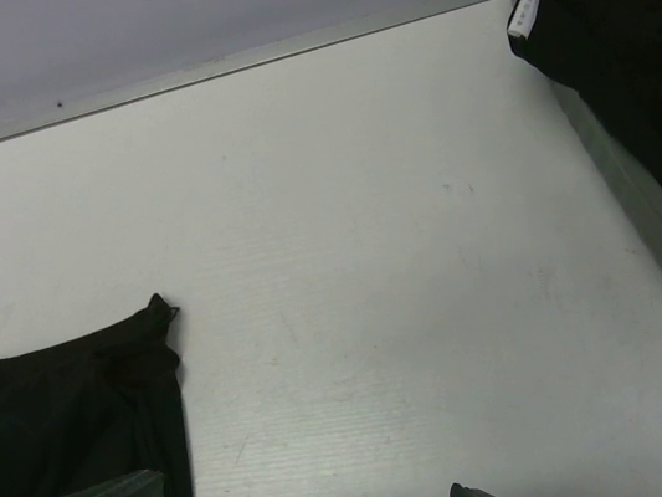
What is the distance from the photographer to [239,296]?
13.06 inches

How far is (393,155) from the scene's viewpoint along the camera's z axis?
351 mm

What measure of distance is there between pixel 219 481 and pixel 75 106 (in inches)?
14.90

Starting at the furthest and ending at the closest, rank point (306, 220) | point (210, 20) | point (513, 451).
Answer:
point (210, 20) → point (306, 220) → point (513, 451)

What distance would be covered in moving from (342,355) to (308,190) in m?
0.12

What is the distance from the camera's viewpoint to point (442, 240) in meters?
0.32

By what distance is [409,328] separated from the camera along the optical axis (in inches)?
11.95

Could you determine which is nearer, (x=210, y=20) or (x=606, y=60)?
(x=606, y=60)

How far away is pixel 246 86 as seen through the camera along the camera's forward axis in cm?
40.4

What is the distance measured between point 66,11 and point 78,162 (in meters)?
0.13

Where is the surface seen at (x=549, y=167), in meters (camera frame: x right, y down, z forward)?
(0.143, -0.053, 0.326)

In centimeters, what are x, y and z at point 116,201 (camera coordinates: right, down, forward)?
(-17.3, -3.7, 38.3)

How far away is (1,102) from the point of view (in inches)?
18.71

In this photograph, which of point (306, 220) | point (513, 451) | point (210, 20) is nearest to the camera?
point (513, 451)

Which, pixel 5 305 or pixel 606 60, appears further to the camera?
pixel 5 305

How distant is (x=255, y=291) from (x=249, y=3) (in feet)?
0.89

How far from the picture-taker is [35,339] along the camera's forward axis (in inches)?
13.71

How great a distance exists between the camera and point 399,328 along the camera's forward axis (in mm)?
305

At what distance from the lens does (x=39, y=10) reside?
405 mm

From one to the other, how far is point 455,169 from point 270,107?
0.505 ft

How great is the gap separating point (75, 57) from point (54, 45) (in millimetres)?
20

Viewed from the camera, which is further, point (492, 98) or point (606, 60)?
point (492, 98)

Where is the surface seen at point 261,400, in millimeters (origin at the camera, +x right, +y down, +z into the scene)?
(-44, 95, 302)
